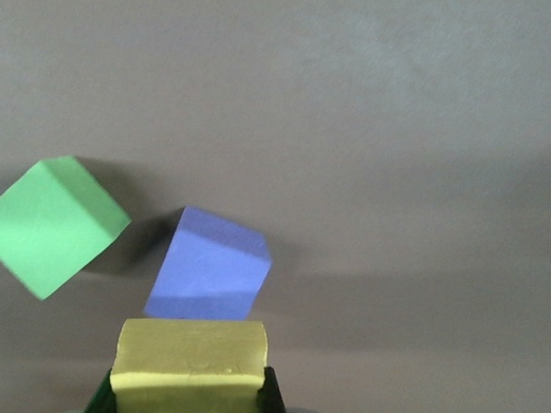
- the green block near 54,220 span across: 3 in
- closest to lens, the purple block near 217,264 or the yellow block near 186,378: the yellow block
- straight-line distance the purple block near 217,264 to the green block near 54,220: 4 in
